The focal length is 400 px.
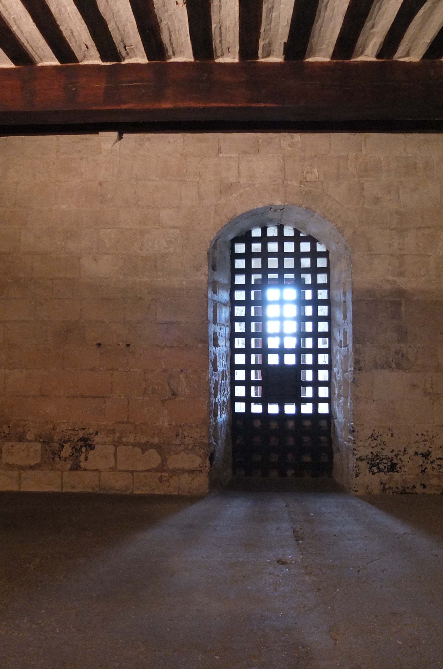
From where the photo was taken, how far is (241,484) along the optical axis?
13.4 feet

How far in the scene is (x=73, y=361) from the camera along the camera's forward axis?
3.85 m

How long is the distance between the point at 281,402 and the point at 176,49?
131 inches

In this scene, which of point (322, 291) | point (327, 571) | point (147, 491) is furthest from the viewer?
point (322, 291)

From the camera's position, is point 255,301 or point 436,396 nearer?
point 436,396

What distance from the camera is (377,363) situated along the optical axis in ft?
12.3

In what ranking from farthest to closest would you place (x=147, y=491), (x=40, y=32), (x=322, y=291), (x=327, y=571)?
(x=322, y=291) > (x=147, y=491) > (x=40, y=32) > (x=327, y=571)

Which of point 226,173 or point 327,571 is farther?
point 226,173

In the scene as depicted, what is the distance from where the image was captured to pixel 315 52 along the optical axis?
309cm

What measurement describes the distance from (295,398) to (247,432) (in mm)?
641

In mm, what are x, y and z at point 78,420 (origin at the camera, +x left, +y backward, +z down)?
(1353, -3805, 813)

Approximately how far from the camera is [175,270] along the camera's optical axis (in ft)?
12.6

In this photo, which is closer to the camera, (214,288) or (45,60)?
(45,60)

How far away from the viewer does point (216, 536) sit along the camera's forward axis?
2889 millimetres

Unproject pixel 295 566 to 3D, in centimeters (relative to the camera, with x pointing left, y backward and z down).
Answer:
(-45, -246, 142)

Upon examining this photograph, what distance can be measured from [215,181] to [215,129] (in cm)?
51

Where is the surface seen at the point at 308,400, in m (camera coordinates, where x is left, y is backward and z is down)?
(-0.94, -4.35, 0.71)

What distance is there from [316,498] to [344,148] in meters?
3.32

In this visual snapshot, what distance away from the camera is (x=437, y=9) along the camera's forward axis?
8.75ft

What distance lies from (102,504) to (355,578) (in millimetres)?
2137

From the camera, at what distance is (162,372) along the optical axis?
378 centimetres

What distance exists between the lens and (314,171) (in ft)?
12.7

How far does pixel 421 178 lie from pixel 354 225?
80 cm
